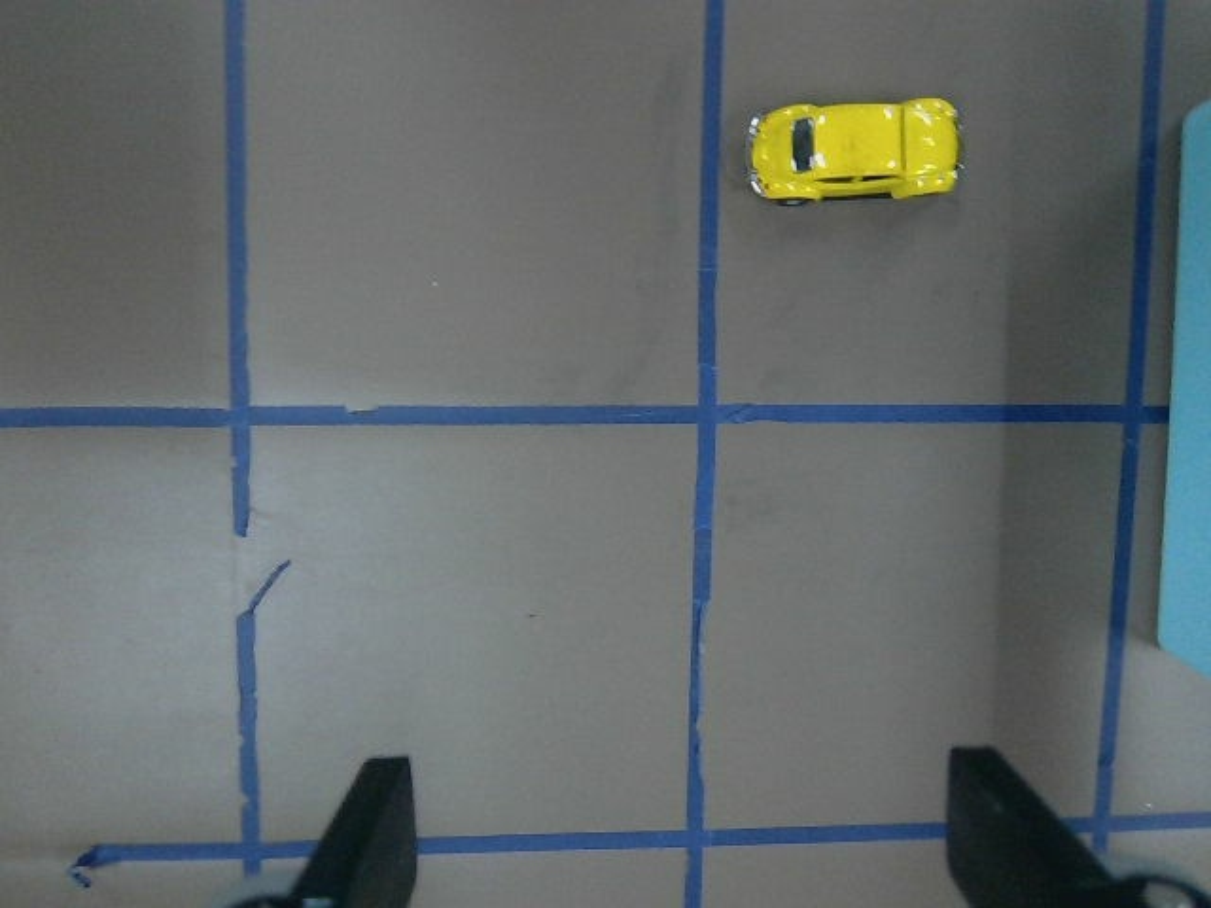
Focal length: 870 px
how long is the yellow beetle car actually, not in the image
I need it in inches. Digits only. 4.3
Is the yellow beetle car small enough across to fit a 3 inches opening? yes
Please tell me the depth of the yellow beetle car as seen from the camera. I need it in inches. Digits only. 17.2
